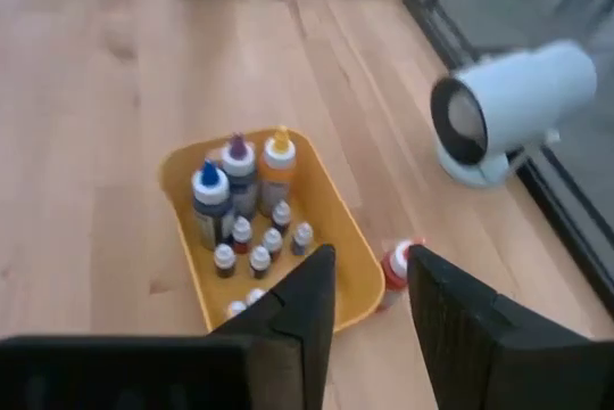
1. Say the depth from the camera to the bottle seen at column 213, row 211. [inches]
12.1 in
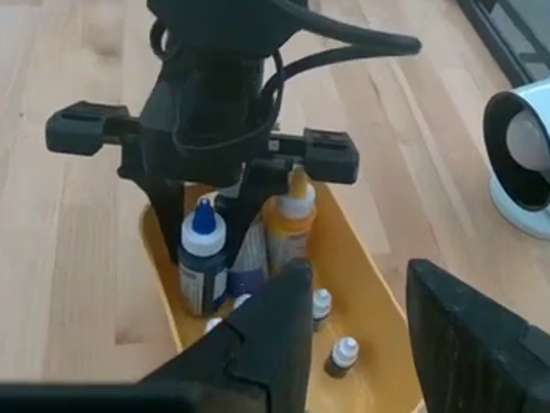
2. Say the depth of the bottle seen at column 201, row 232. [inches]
12.6 in
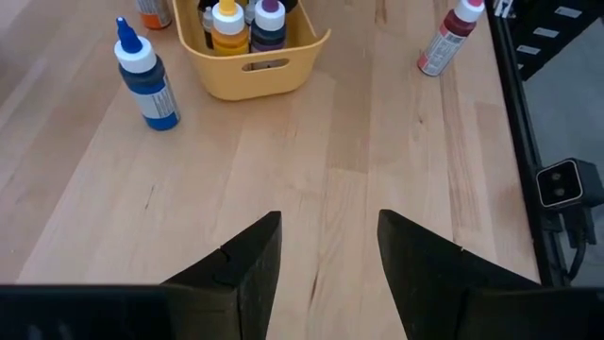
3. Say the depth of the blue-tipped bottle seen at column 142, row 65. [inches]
9.5 in
